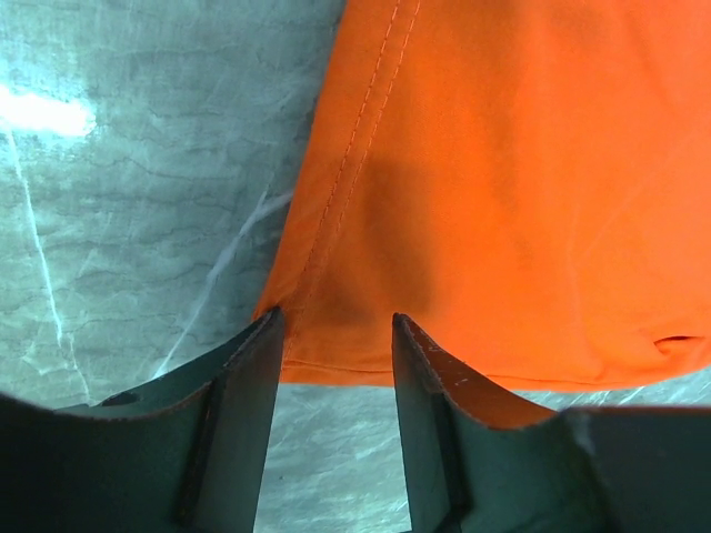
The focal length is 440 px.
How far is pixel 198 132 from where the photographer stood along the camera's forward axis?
11.1 cm

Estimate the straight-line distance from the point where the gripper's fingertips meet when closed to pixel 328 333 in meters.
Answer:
0.012

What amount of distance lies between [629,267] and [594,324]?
32 millimetres

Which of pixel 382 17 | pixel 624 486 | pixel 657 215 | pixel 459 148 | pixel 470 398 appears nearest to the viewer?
pixel 624 486

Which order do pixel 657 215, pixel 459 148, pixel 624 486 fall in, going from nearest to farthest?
pixel 624 486 → pixel 459 148 → pixel 657 215

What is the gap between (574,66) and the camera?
0.133 m

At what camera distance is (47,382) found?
5.39 inches

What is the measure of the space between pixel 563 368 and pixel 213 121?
0.201 m

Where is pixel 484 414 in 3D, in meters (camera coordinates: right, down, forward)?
(0.020, 0.023, 0.067)

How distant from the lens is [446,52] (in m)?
0.118

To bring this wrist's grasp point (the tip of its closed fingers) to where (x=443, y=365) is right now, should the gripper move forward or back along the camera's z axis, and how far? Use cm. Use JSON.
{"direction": "back", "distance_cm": 5.2}

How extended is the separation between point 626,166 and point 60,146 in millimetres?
184

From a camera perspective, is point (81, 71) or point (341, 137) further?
point (341, 137)

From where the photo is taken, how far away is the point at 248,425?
104mm

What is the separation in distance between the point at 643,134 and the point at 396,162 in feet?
0.324

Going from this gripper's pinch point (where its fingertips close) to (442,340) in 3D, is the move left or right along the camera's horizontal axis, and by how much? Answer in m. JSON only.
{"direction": "right", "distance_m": 0.044}

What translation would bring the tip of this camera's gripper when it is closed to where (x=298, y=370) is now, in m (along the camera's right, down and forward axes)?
(-0.015, 0.021, 0.015)

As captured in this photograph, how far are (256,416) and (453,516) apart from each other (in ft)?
0.197

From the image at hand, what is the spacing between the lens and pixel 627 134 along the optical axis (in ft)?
0.510

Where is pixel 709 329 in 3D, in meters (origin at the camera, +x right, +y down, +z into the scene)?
(0.202, 0.034, 0.244)

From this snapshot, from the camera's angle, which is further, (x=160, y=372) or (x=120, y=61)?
(x=160, y=372)

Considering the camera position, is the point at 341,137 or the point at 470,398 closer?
the point at 470,398

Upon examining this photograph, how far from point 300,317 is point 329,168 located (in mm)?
54

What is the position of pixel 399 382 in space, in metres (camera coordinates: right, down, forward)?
(0.013, 0.033, 0.125)

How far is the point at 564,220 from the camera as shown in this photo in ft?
0.548

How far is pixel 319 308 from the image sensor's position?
0.152 m

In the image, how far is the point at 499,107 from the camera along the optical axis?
0.132 metres
